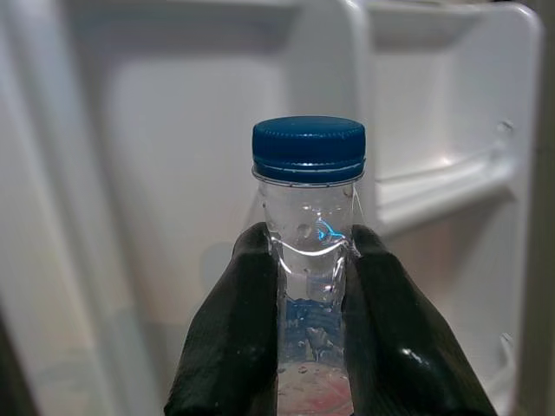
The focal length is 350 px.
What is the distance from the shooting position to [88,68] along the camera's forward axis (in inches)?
5.81

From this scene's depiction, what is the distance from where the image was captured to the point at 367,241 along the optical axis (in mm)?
82

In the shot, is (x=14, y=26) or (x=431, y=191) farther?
(x=431, y=191)

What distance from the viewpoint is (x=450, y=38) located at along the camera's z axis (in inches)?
11.06

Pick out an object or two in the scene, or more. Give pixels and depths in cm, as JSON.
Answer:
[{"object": "blue cap", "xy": [310, 147], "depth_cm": 7.5}]

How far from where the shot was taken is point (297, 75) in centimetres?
19.8

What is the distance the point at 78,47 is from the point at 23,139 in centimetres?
4.3

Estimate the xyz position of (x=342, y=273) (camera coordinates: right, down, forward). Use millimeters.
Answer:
(15, 16, 84)

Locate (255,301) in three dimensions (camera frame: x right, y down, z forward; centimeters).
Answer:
(-0.5, 1.7, 6.6)

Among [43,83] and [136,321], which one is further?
[136,321]

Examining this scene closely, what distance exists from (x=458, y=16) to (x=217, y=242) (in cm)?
25.2

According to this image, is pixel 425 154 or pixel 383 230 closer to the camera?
pixel 383 230

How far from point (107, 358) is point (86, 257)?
0.053 meters

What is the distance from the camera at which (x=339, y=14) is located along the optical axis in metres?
0.170

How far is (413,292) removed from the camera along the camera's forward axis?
68 mm

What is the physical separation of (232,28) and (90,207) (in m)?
0.116

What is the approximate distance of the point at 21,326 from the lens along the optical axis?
0.523 ft

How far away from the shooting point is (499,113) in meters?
0.280
